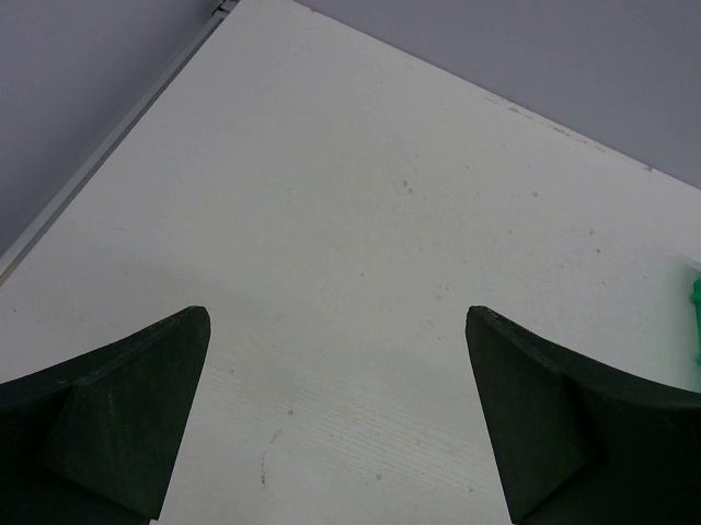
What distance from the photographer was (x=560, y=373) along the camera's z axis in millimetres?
85

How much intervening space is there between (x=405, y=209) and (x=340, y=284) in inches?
5.04

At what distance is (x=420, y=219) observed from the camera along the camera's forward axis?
0.49 meters

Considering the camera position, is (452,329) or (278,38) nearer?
(452,329)

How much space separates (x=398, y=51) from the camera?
0.61m

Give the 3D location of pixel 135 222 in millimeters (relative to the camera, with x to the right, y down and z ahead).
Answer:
(-205, -43, 400)

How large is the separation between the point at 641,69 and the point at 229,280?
576 millimetres

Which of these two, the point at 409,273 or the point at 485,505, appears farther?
the point at 409,273

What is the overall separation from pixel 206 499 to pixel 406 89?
1.731 feet

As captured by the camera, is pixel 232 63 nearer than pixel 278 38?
Yes

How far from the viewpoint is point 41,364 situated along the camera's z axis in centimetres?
33.0

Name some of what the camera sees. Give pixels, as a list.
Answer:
- tray [694, 301]

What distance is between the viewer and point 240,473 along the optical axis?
0.33 m

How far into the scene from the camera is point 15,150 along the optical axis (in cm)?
35.9

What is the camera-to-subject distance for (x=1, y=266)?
0.36 m

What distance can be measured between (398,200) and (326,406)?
0.24 m

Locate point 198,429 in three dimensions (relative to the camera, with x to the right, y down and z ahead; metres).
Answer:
(-0.123, 0.128, 0.338)

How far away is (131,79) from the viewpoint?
1.530ft
